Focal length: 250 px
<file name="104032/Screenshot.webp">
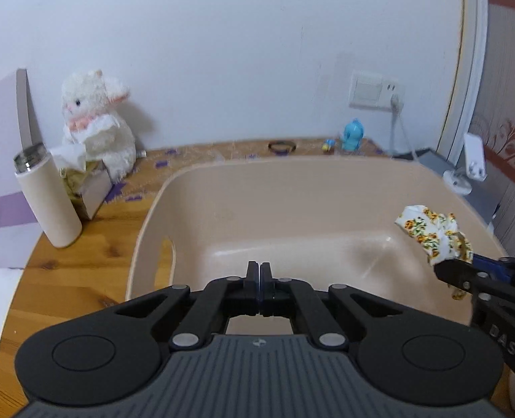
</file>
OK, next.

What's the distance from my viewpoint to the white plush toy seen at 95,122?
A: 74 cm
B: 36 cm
B
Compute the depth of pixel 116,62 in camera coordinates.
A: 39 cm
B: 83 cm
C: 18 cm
A
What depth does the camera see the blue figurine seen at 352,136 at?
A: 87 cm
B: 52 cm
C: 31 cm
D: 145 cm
B
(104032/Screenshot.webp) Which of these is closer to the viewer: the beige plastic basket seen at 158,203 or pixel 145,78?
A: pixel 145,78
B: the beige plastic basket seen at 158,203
B
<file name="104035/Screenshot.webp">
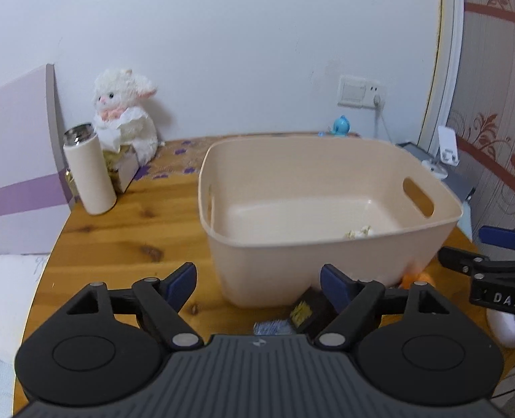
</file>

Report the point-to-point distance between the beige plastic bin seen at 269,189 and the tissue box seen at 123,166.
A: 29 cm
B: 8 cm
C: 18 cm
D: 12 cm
A
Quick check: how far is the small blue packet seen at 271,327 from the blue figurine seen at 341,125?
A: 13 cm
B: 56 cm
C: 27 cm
B
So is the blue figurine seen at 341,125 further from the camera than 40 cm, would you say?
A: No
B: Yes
B
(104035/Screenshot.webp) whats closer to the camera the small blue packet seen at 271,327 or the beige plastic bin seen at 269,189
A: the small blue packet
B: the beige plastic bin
A
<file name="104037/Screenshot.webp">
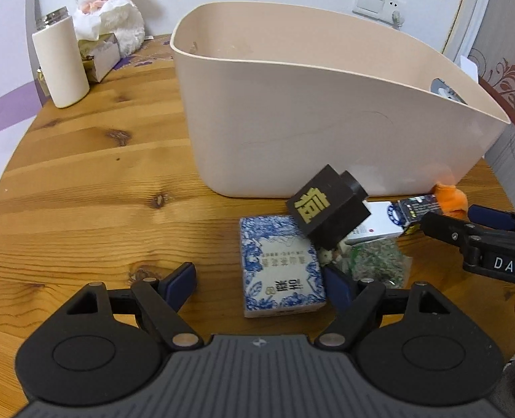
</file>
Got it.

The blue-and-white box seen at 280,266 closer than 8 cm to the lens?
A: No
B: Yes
A
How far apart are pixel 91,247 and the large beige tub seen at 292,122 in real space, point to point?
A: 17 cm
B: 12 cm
A
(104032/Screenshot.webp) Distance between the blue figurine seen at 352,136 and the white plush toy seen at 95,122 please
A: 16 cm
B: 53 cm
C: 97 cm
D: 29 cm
B
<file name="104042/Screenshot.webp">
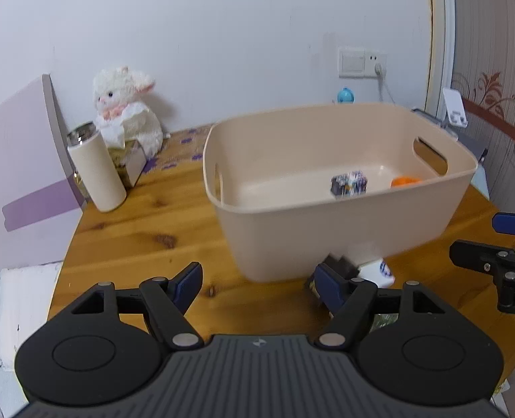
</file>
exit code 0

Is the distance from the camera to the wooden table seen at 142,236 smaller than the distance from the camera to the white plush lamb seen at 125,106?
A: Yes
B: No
A
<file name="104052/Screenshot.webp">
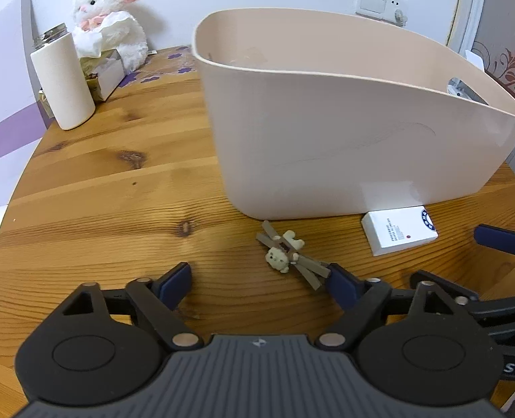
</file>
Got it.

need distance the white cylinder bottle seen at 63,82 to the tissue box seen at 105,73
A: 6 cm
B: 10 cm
B
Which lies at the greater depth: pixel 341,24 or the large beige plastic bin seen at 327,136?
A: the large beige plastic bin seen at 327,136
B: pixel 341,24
B
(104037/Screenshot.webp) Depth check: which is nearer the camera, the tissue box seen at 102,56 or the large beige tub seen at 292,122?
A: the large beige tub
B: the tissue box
A
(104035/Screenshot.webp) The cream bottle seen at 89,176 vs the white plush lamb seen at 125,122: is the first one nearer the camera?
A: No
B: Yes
B
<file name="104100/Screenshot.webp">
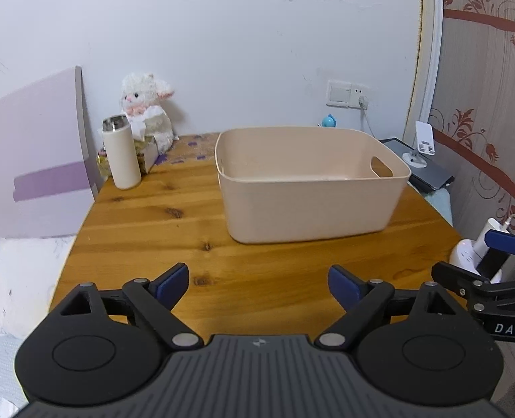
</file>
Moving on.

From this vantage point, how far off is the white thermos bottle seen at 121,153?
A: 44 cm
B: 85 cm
A
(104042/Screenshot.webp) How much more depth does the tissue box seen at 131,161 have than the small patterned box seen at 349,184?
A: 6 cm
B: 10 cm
B
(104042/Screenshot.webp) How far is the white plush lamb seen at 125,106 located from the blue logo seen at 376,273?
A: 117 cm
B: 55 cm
B
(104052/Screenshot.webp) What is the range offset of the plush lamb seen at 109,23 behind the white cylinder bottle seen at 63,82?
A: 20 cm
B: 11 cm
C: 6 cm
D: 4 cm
C
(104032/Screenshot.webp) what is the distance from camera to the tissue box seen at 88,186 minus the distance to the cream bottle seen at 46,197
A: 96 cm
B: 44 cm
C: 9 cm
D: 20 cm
C
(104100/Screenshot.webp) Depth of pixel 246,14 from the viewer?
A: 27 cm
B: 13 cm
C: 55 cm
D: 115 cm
C
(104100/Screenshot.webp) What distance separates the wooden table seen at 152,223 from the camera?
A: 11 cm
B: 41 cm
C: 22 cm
B
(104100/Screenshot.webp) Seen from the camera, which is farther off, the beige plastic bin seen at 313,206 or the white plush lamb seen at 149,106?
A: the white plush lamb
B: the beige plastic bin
A
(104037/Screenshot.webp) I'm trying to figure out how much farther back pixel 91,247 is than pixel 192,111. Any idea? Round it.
4 cm.
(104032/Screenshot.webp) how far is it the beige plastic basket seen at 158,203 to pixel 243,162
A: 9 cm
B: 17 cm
A
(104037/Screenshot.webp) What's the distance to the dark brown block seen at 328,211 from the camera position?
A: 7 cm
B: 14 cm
B
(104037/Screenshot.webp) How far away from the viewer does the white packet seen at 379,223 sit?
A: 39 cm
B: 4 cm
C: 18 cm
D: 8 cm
C
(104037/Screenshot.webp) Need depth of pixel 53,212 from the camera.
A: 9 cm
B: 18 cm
B
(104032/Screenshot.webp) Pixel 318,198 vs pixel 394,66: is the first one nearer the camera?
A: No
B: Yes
B
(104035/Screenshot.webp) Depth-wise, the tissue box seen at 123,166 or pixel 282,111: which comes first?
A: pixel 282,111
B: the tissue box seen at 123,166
B
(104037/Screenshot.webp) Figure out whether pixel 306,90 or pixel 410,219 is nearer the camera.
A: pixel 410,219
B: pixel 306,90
B
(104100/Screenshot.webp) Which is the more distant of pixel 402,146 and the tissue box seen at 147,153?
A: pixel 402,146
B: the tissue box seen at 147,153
A
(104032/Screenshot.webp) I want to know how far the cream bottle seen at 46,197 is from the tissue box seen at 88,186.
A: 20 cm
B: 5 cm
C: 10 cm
C
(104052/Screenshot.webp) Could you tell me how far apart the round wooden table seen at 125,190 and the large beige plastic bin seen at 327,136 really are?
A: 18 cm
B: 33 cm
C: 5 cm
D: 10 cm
A
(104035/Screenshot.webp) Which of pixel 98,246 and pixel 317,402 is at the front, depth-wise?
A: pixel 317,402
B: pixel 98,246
A
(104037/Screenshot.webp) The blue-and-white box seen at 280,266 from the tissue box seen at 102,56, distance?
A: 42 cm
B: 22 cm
A
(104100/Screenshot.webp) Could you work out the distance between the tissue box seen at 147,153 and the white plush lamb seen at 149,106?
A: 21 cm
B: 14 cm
B
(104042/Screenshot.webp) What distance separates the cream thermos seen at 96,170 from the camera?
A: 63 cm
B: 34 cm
B
